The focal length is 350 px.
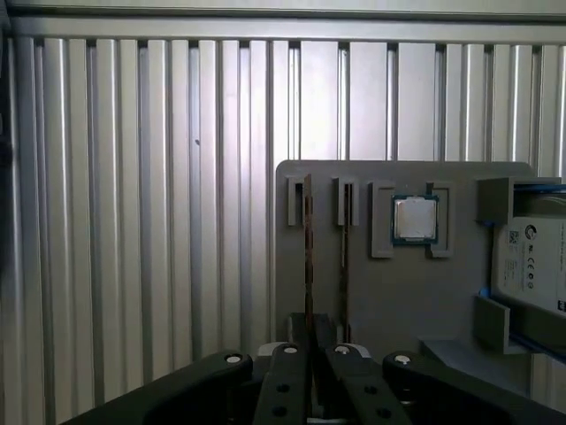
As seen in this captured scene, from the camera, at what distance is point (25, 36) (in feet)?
0.879

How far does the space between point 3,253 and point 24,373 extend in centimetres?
9.7

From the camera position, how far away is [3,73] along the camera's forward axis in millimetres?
266

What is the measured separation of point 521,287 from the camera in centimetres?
24.2

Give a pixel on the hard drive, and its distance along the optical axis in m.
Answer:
[531, 257], 0.233 m

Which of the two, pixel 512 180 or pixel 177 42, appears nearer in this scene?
pixel 512 180

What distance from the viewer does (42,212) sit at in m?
0.273

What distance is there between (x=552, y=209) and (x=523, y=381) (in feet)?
0.536

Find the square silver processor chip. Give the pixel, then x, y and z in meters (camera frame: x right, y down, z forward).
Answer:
(415, 219), at (0.099, 0.002, 0.263)

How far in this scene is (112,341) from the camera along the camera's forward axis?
278 mm

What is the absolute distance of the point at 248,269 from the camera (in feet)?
0.918

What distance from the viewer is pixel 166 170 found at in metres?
0.275

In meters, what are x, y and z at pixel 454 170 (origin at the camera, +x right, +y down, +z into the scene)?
(0.135, -0.036, 0.275)

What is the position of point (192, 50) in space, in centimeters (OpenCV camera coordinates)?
(-7.2, -13.1, 27.5)

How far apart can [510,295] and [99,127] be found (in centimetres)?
33.6

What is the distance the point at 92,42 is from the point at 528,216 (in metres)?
0.347

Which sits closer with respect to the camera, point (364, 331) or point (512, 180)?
point (512, 180)

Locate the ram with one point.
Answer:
(309, 257)

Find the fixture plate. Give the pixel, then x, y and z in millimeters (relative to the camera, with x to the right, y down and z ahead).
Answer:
[380,293], at (77, 61, 277)

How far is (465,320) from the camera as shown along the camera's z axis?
0.280 m
